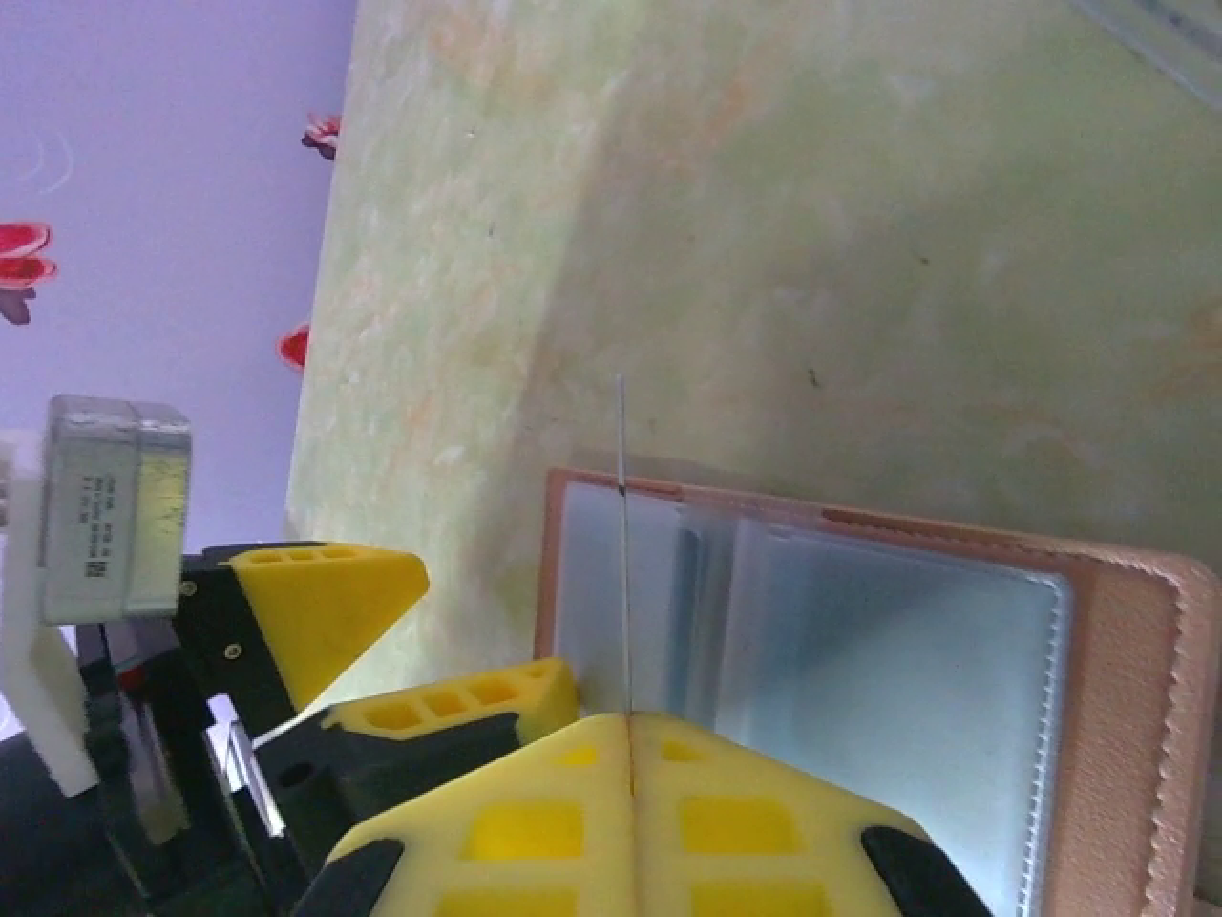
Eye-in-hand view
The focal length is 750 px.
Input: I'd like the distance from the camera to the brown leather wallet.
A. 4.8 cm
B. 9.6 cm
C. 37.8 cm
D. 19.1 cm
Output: B.
